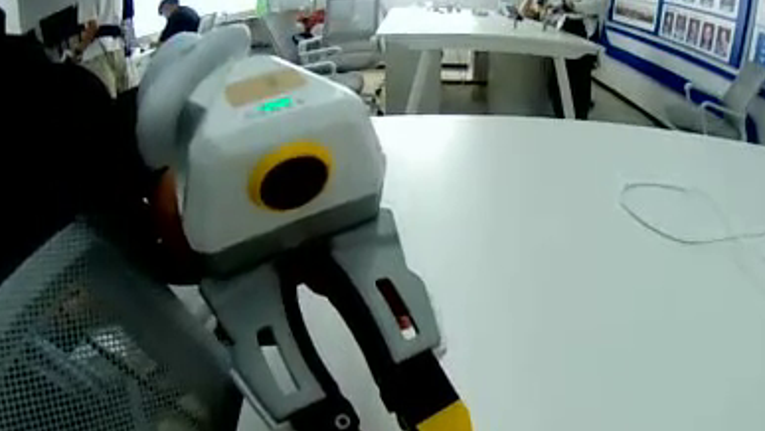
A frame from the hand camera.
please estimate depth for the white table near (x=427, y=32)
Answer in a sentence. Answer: It's 189 centimeters away.
